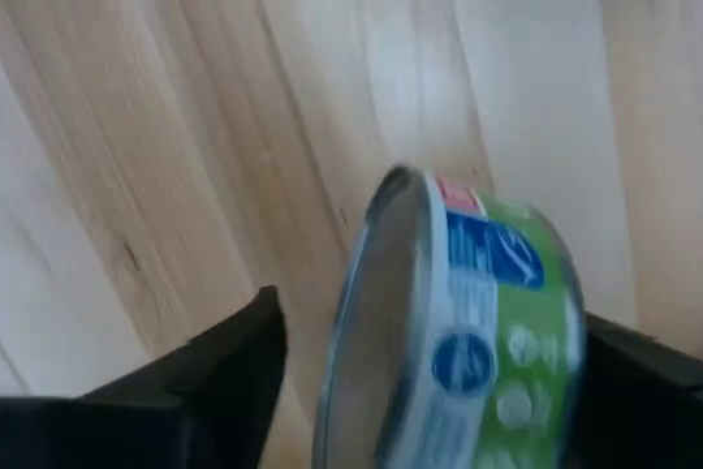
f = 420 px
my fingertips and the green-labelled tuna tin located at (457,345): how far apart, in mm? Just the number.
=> 47
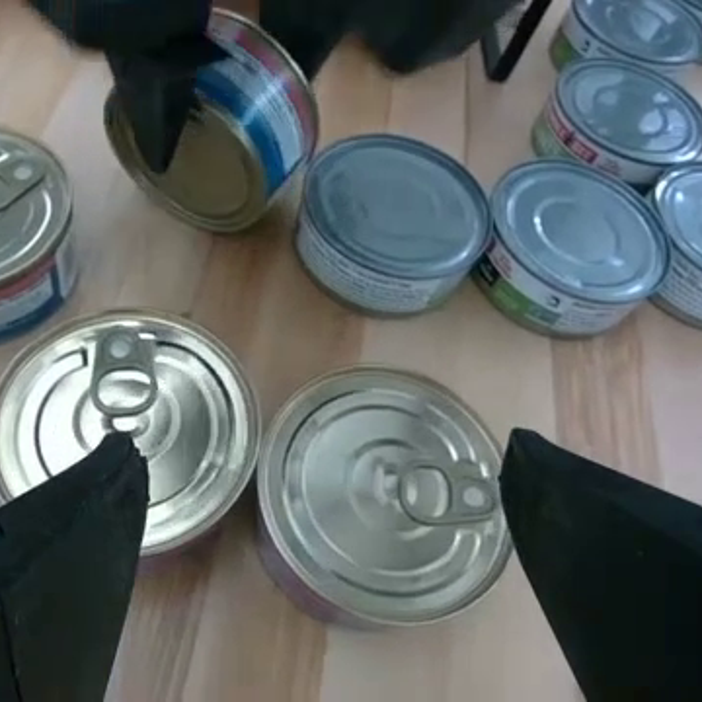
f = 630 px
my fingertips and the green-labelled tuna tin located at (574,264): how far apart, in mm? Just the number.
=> 232
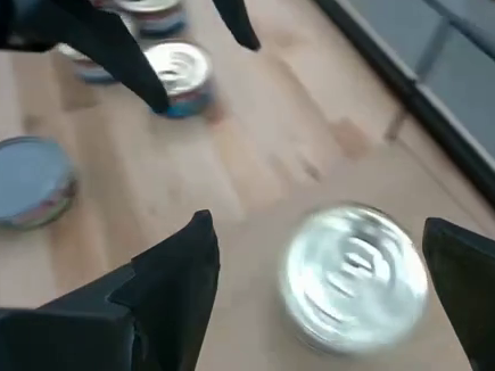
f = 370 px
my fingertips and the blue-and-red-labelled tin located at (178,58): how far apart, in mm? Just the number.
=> 348
